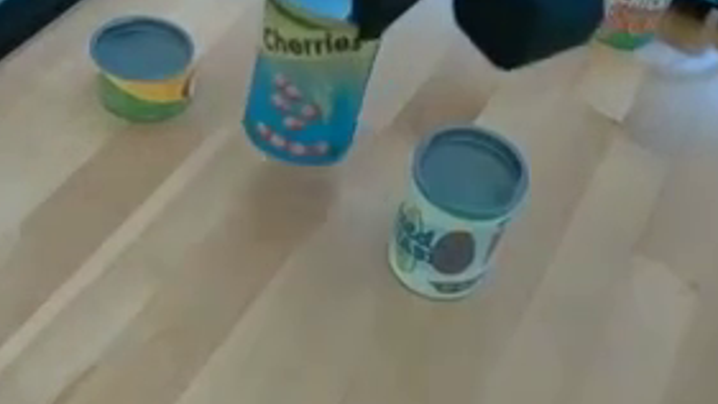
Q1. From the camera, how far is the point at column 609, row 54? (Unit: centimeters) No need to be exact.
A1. Estimated at 68 cm.

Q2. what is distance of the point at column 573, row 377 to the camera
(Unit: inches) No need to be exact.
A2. 19 in, roughly.

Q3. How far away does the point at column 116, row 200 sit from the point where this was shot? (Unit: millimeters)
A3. Roughly 514 mm.

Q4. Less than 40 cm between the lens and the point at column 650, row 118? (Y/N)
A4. N

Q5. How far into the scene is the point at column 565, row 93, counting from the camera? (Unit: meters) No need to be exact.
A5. Maybe 0.64 m.

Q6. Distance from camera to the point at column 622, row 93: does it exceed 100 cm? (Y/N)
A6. N

